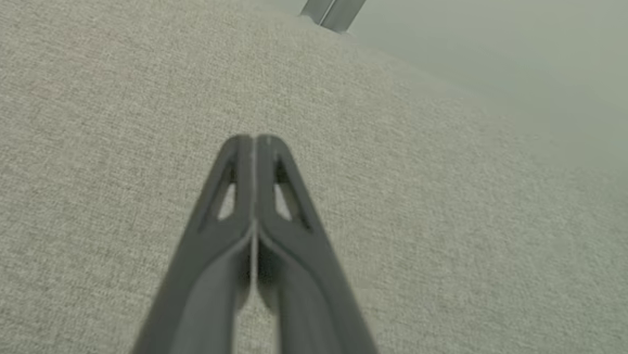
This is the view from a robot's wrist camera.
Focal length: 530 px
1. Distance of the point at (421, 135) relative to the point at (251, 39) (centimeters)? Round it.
About 13 centimeters, straight-line.
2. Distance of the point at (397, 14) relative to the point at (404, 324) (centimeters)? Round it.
About 59 centimeters, straight-line.
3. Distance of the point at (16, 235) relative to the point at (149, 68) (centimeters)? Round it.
About 12 centimeters, straight-line.
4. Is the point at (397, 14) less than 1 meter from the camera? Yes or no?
Yes
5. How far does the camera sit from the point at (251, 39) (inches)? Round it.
14 inches or so.
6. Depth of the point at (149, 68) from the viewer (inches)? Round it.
Somewhere near 11 inches.
